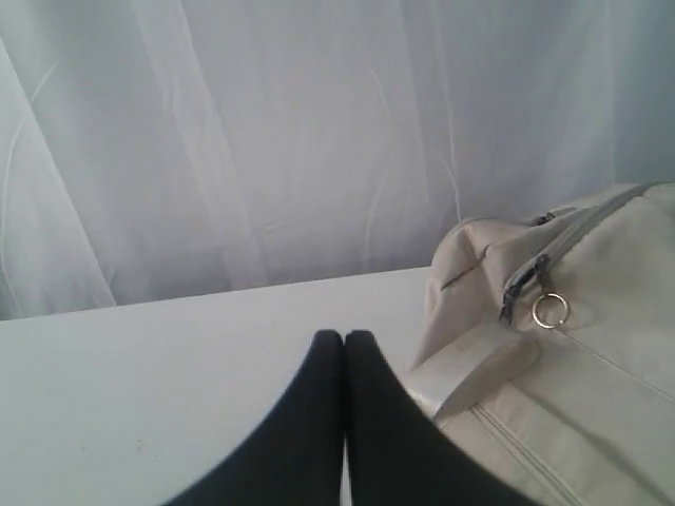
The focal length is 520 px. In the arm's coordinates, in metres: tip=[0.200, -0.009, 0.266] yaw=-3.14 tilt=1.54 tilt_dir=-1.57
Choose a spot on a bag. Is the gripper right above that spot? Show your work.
Bag: pixel (544, 368)
Where the gripper would land: below the image
Offset right in the image ≈ 0.139 m
Offset up in the image ≈ 0.233 m
Image right, in the arm's axes = (cos(yaw), sin(yaw)) = (cos(-3.14), sin(-3.14)) = (-1.000, -0.002)
Image up, in the arm's axes = (-sin(yaw), cos(yaw)) = (0.002, -1.000)
Move = offset right × image right + offset up × image up = 0.139 × (-1.000, -0.002) + 0.233 × (0.002, -1.000) = (-0.139, -0.233) m
Goal = tip + move = (0.200, -0.009) + (-0.139, -0.233) = (0.061, -0.242) m
Distance to move = √((-0.139)² + (-0.233)²) = 0.271 m
Lined up (within 0.02 m)? 0.271 ≥ 0.02, so no
